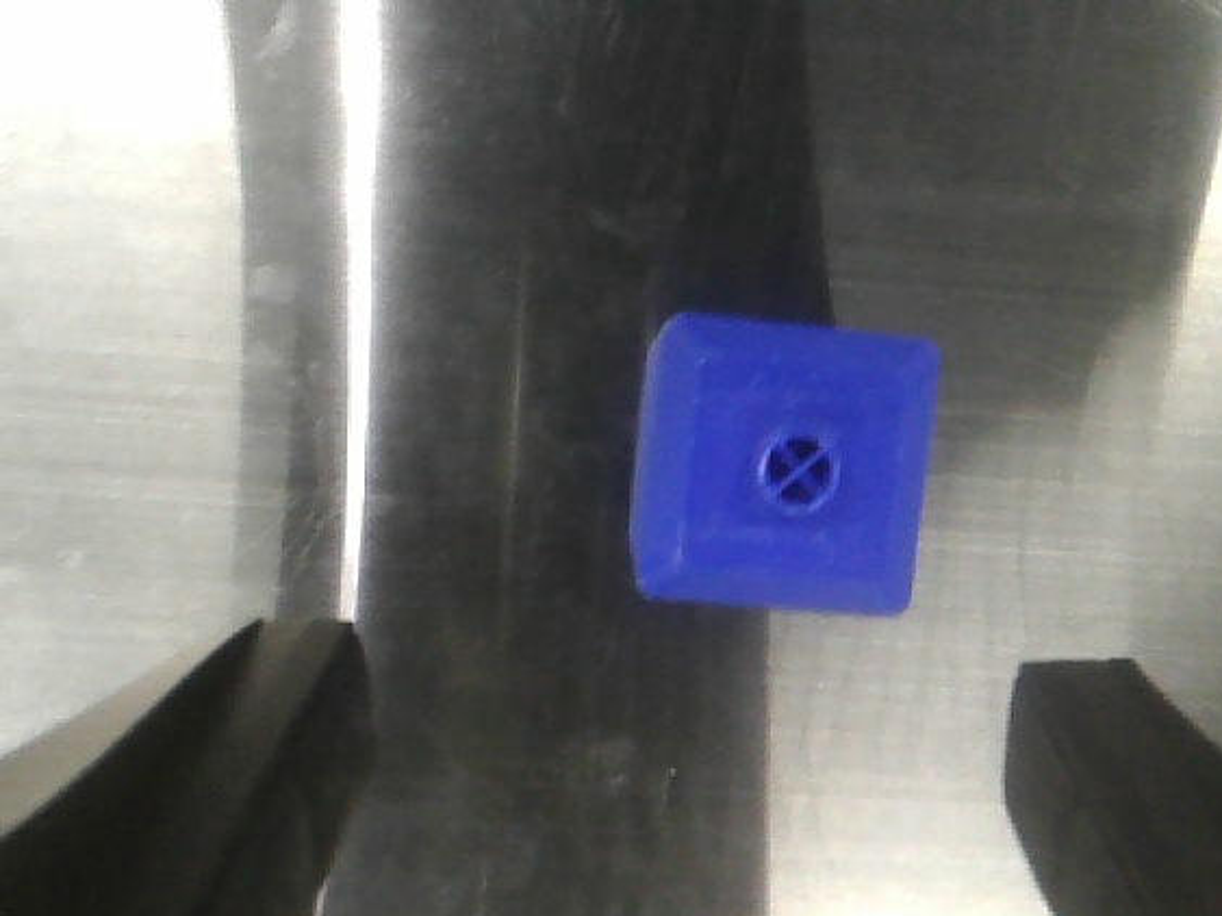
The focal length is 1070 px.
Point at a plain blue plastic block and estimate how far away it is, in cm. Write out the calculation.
Position in the image: (784, 446)
Edge pixels: (766, 603), (797, 325)
Size in the image = √((797 - 766)² + (603 - 325)²) = 280 px
True size ≈ 4.6 cm
Distance = focal length × true size / size in the image = 1070 × 4.6 / 280 = 17.6 cm
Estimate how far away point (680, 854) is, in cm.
23.4
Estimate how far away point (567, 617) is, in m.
0.230
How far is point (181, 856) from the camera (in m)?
0.078
